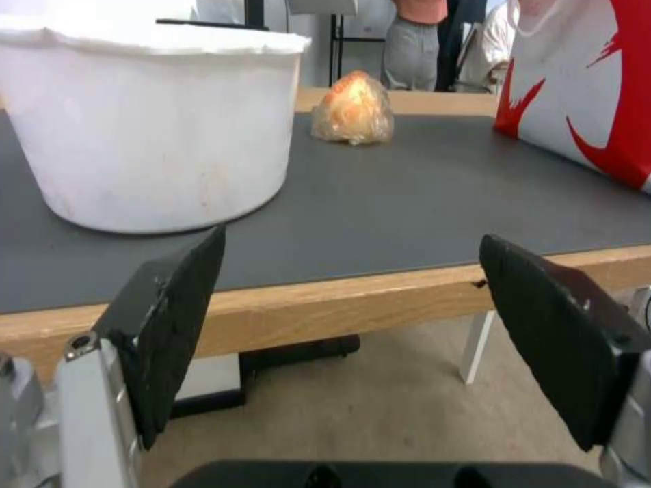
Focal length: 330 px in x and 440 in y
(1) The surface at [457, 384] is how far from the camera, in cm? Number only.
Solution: 119.3
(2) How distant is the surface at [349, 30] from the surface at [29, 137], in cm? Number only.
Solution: 277.9
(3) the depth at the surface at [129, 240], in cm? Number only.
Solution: 22.8
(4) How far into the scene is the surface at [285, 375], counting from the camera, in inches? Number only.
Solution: 46.4
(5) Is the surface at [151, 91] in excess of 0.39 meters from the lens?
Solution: No
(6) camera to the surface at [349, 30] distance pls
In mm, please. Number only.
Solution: 2665
